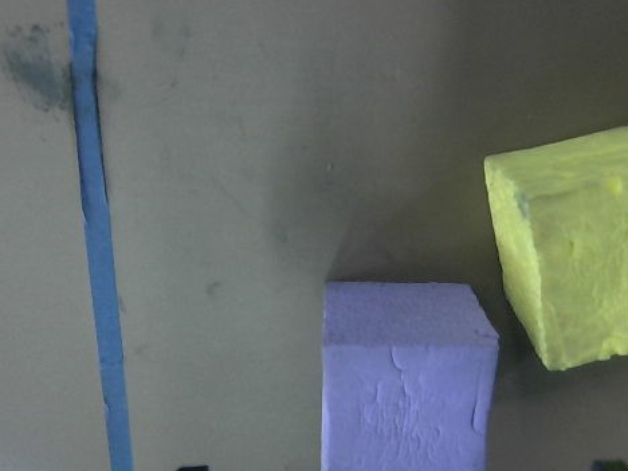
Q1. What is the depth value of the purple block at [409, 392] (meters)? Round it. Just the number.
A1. 0.20

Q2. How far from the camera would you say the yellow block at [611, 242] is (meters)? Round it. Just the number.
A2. 0.18

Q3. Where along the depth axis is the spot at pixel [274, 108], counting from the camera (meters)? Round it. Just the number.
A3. 0.23

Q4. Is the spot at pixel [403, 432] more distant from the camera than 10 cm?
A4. Yes.

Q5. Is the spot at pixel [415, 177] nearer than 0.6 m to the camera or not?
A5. Yes.

